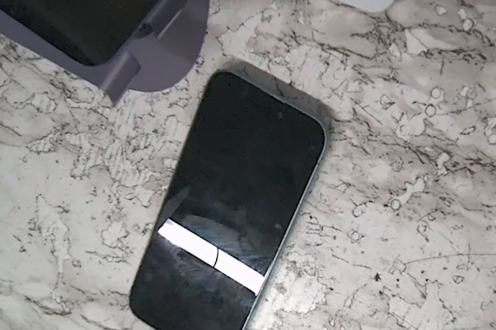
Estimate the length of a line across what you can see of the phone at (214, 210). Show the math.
Actual span ≈ 7.1 cm
Opposite edges: (166, 191), (285, 238)
Apparent span = √((285 - 166)² + (238 - 191)²) = 128 px
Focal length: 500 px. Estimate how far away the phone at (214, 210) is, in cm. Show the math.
Distance from the camera = focal length × actual span / apparent span = 500 × 7.1 / 128 = 27.7 cm
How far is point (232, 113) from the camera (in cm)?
25.9
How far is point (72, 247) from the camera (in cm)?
30.4
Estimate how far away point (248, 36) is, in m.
0.26
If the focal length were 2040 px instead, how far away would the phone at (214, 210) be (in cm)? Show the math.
Distance from the camera = focal length × actual span / apparent span = 2040 × 7.1 / 128 = 113.2 cm
